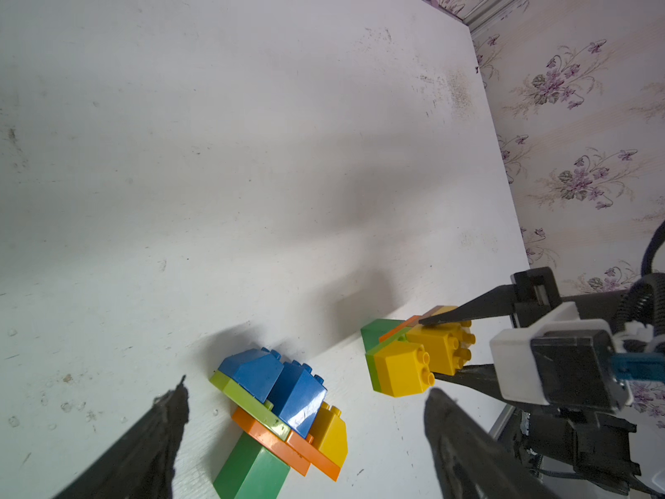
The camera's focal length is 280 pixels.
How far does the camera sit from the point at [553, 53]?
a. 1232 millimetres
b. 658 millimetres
b
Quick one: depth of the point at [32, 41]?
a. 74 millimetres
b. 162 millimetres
b
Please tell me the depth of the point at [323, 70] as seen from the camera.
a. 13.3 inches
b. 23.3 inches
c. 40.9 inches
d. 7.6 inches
a
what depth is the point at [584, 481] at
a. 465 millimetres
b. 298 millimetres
a
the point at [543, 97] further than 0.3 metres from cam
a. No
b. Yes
b
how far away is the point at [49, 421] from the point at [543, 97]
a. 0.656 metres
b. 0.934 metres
b
